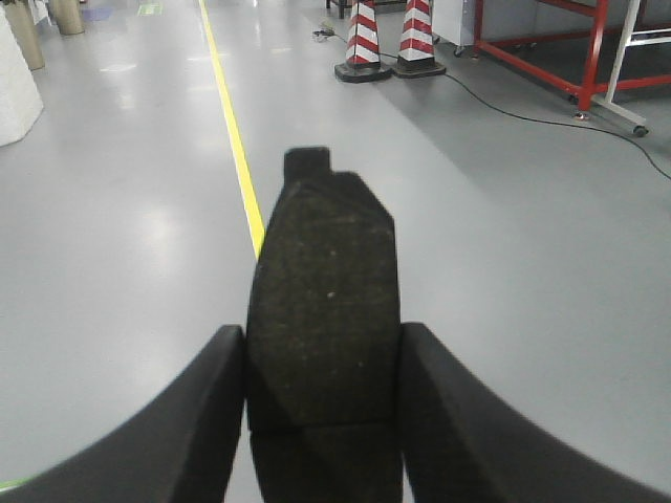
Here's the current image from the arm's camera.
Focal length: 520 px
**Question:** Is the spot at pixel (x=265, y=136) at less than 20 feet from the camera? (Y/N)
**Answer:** Y

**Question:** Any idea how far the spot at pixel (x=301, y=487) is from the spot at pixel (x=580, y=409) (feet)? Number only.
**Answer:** 4.6

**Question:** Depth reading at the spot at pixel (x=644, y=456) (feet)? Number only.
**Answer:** 3.9

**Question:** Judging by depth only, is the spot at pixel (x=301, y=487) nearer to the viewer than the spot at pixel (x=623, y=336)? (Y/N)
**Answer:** Y

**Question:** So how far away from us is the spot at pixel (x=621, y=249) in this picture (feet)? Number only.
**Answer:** 5.9

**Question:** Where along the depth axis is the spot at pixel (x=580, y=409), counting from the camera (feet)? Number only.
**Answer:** 4.2

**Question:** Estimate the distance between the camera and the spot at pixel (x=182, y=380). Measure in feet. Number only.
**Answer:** 0.3

